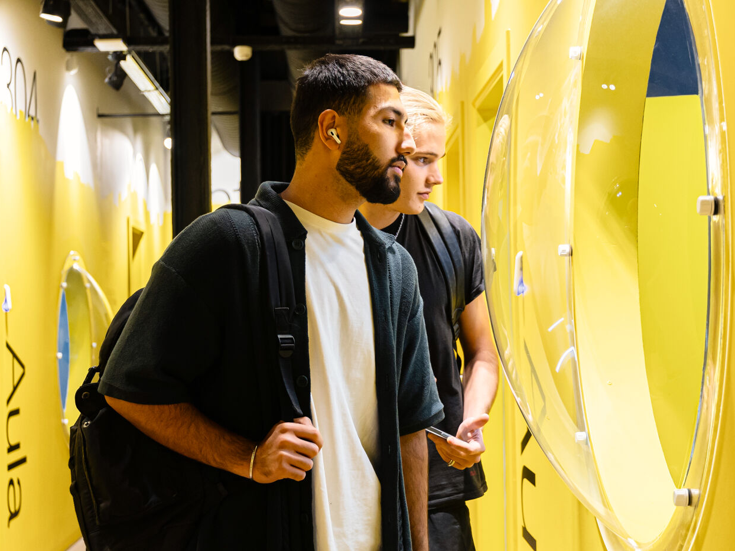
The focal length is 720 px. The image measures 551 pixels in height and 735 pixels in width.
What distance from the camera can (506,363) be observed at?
1513 mm

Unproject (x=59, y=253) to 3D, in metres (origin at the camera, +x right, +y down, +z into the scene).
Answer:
(-2.19, -0.16, 5.20)

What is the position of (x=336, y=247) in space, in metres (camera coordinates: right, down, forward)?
(-0.06, -0.05, 1.33)

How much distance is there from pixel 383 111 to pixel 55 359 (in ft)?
14.3

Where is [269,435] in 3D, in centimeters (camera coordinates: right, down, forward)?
(-15, 25, 113)

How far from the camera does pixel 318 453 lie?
1.20 metres

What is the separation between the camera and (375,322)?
4.29ft

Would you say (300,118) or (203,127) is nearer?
(300,118)

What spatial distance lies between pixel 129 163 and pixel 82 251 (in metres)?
1.71

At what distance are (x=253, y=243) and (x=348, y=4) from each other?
4.51 meters

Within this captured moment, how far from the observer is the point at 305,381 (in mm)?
1173

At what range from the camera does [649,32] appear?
1.23m

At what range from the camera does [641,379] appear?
1253 mm

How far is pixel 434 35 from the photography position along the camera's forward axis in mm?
4668

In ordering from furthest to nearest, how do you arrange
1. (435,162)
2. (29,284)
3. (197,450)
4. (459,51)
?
1. (29,284)
2. (459,51)
3. (435,162)
4. (197,450)

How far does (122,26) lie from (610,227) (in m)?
6.03

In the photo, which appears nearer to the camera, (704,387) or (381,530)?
(704,387)

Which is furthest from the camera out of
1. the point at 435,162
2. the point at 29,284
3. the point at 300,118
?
the point at 29,284

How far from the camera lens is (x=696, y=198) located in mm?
1046

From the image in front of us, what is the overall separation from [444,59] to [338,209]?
310 centimetres

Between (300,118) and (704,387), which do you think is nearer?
(704,387)

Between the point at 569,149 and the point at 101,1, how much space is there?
5504 millimetres

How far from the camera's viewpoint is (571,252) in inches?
49.1
